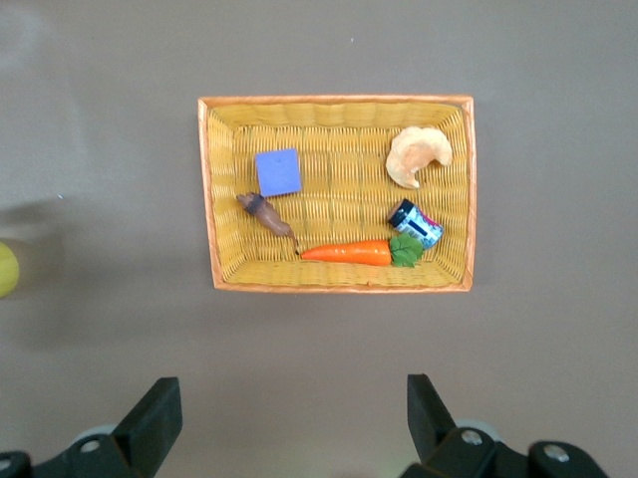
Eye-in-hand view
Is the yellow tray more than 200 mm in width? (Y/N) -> Y.
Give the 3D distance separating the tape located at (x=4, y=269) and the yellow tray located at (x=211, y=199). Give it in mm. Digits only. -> 383
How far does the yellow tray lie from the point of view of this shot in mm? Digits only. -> 568
